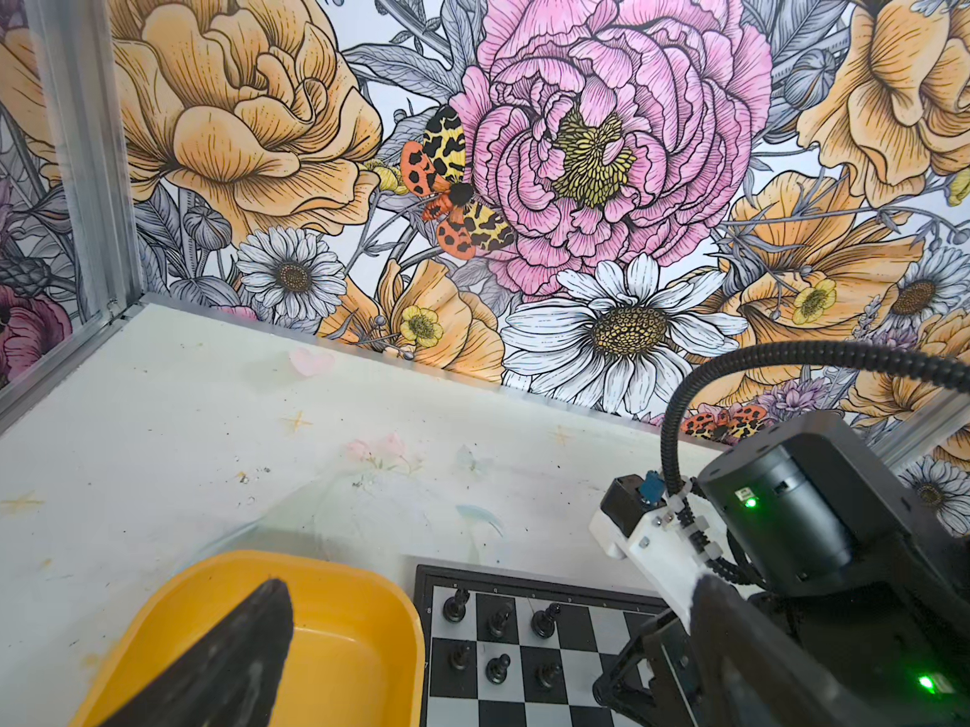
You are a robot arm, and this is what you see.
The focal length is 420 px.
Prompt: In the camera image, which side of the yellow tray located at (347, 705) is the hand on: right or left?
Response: Right

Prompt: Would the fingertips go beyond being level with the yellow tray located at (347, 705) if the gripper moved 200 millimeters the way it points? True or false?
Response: True

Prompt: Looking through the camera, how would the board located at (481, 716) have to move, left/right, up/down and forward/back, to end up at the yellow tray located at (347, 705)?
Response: Left: 88 millimeters / up: 16 millimeters / back: 11 millimeters

